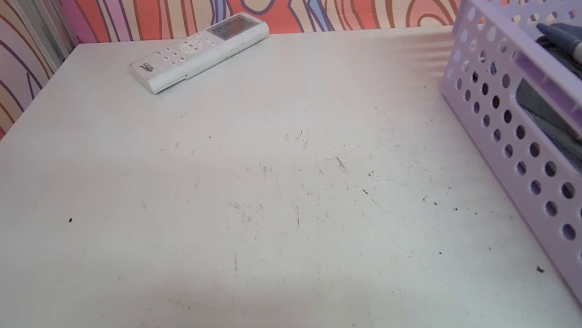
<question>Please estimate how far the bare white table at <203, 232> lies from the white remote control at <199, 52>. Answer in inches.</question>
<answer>8.2</answer>
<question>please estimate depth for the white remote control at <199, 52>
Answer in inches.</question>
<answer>13.1</answer>
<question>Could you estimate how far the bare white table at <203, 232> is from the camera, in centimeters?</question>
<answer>21.3</answer>
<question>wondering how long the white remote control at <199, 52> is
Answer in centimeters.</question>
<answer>15.6</answer>
